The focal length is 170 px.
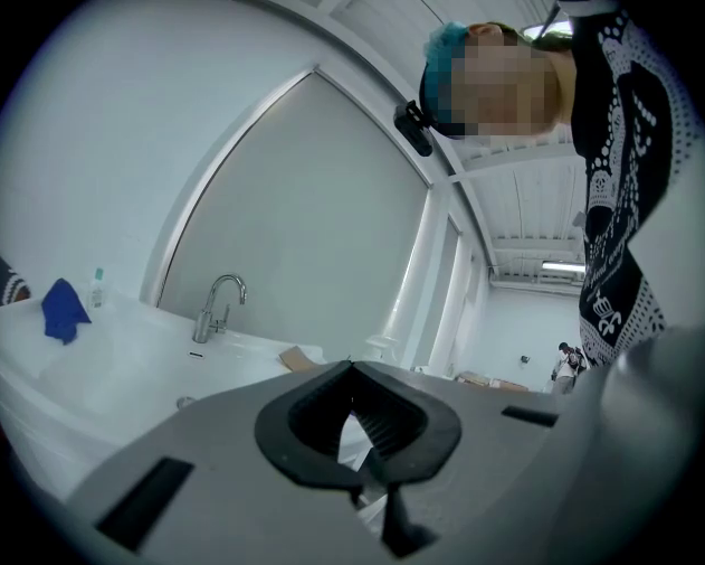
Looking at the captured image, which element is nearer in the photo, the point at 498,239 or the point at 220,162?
the point at 220,162

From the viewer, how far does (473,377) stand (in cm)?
226.2

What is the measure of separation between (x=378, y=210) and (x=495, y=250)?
279.5cm

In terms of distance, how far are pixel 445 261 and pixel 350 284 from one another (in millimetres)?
1589

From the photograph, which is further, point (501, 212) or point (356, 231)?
point (501, 212)

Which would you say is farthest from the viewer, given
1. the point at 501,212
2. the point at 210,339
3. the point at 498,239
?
the point at 498,239

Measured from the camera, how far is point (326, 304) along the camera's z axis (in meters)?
1.029

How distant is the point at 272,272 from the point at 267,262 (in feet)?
0.183

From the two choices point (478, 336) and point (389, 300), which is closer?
point (389, 300)

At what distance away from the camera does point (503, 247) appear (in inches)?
96.31

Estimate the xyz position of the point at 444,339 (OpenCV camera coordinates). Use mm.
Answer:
(1234, 771, 2049)

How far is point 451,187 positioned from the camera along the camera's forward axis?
1714 millimetres

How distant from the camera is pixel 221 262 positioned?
0.648 metres

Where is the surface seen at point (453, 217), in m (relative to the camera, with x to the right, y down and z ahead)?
(1.419, -0.912, 2.084)

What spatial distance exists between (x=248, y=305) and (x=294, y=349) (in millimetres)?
320

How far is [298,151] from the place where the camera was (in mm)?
802

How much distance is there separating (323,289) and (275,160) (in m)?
0.779

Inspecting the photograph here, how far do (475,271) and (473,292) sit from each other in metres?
0.428

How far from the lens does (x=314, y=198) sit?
2.958 ft

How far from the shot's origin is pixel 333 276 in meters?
1.038

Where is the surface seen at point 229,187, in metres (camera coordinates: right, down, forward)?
(-0.579, -0.449, 0.624)

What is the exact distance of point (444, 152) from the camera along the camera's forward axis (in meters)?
1.338

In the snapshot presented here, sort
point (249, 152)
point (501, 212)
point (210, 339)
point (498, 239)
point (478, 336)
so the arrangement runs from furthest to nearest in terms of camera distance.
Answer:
point (478, 336), point (498, 239), point (501, 212), point (249, 152), point (210, 339)
